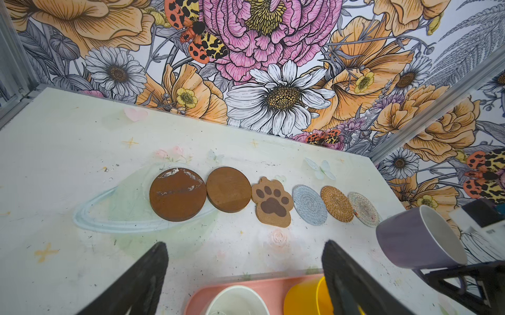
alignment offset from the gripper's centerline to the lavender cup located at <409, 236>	27.5 centimeters to the right and 16.3 centimeters down
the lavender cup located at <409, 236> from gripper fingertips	34.9 centimeters
